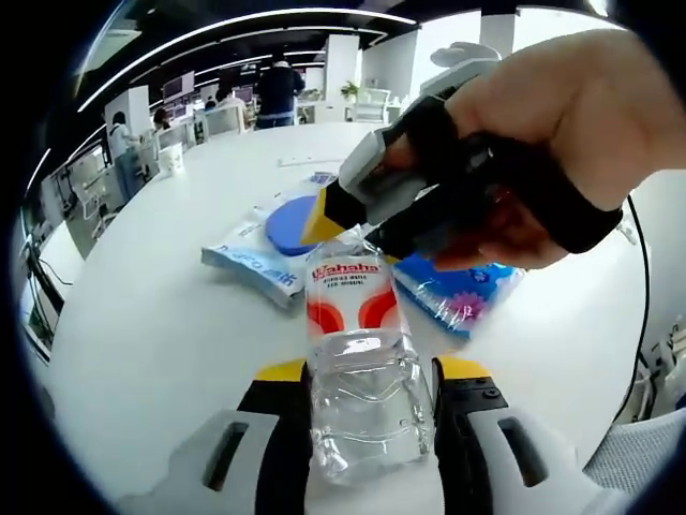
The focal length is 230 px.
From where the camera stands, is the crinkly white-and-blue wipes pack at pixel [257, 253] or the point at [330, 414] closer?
The point at [330, 414]
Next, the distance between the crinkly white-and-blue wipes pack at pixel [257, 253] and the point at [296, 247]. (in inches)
Approx. 1.5 inches
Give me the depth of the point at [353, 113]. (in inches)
Approx. 104.2 inches
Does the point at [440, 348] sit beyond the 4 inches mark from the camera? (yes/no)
Yes
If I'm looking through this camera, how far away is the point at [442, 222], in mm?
Approx. 124 millimeters
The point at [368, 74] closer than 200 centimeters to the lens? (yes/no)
No
